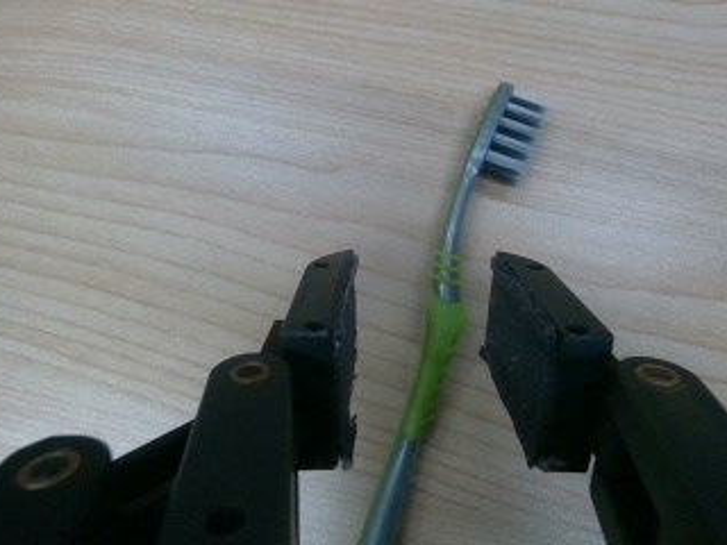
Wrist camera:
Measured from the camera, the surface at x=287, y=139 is 157 millimetres away.
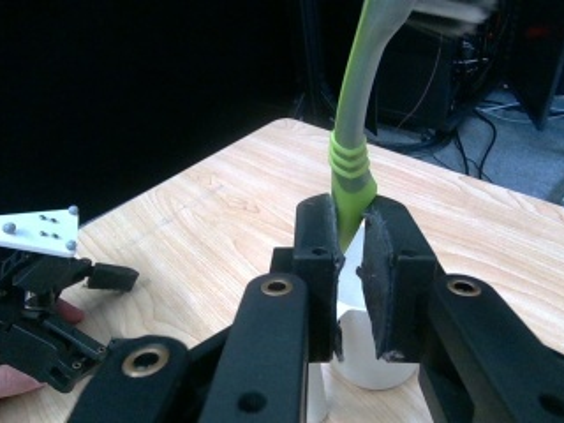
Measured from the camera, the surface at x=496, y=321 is 59 millimetres away.
